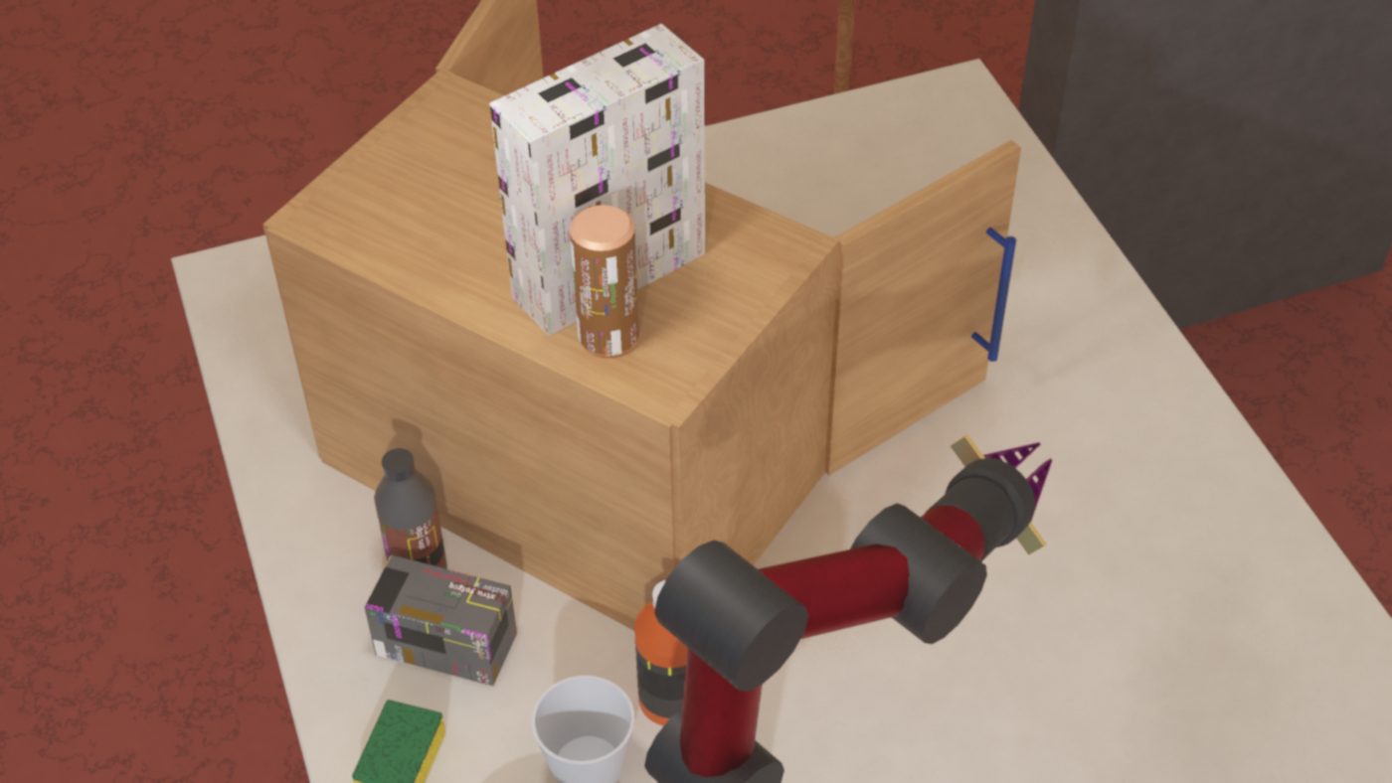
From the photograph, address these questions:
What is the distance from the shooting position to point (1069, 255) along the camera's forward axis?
2.22 metres

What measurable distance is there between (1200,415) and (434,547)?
818 mm

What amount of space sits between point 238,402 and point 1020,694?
2.884 feet

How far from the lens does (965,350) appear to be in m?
2.02

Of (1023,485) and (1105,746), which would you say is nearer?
(1023,485)

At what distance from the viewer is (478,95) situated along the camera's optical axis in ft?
6.22

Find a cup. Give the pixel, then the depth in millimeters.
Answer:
[584, 729], 1789 millimeters

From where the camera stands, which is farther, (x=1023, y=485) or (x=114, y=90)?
(x=114, y=90)

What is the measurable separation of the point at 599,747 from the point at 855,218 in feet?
2.50

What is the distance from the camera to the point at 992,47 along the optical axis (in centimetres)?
371.5

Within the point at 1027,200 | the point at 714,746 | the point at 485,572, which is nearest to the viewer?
the point at 714,746

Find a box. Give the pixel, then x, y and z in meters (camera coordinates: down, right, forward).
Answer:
[602, 156], at (-0.191, -0.076, 1.577)

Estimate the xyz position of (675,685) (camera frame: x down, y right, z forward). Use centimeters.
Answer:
(26.6, -1.8, 175.2)

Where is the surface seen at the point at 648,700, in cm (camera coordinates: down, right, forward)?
(28.4, -4.3, 178.5)

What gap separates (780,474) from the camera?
1.88 metres

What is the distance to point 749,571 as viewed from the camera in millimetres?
1418

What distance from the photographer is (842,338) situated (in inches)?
72.84

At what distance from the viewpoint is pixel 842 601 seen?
4.757 ft

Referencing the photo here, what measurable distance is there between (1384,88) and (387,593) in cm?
187.0
